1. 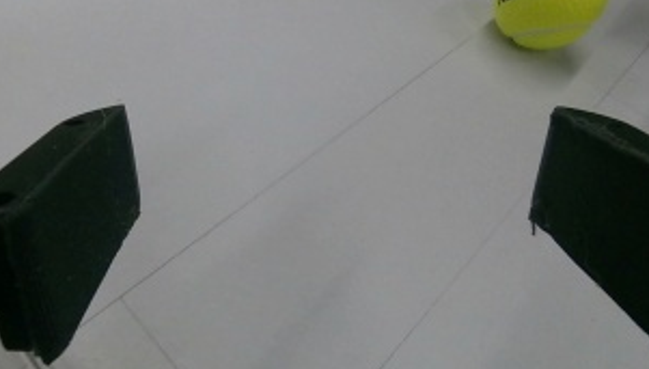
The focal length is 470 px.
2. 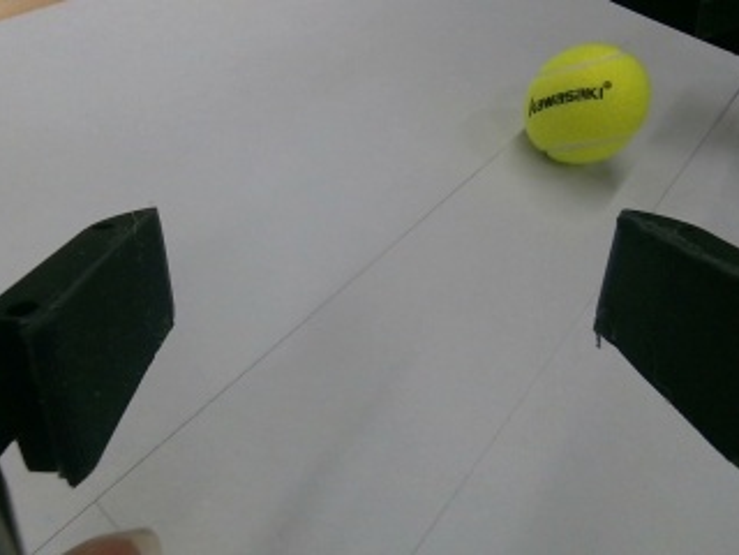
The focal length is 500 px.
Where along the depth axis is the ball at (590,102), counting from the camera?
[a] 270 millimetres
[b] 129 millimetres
a
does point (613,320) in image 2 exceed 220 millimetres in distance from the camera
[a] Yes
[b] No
b
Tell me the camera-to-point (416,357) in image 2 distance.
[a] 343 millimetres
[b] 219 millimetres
b
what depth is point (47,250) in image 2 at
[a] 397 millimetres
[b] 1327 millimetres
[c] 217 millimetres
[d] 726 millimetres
c
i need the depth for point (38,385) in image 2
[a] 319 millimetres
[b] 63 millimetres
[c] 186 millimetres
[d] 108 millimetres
b
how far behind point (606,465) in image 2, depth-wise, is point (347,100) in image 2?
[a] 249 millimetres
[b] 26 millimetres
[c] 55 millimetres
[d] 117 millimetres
d
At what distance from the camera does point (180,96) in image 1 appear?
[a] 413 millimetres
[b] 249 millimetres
b
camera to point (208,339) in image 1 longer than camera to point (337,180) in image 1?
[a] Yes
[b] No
b
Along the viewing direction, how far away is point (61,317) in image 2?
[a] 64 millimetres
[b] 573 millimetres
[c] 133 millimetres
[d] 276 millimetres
a
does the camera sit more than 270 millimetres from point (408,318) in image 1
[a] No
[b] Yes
a
